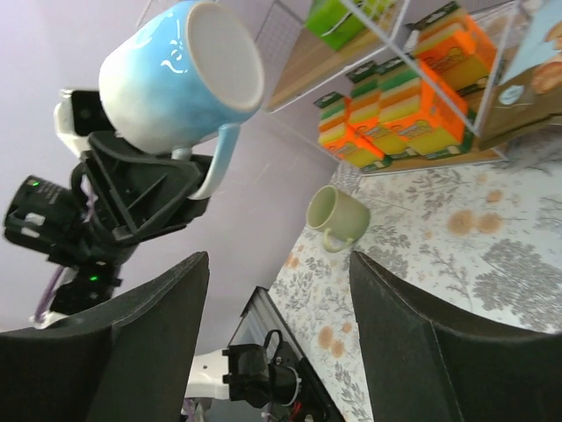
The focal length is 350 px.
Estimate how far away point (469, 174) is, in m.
0.502
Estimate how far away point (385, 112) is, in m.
0.500
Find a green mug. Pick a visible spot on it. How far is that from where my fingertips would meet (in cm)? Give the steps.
Where the fingertips would meet: pixel (278, 259), depth ~ 14.9 cm
Green mug: pixel (338, 215), depth ~ 60.7 cm
Forward = object depth - fingertip depth = 60.7 - 14.9 = 45.8 cm
Right of the fingertips ~ 10.2 cm
Down from the fingertips ~ -1.7 cm
Total distance = sqrt(forward**2 + right**2 + down**2) = sqrt(45.8**2 + 10.2**2 + (-1.7)**2) = 47.0 cm
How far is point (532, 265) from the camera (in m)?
0.384
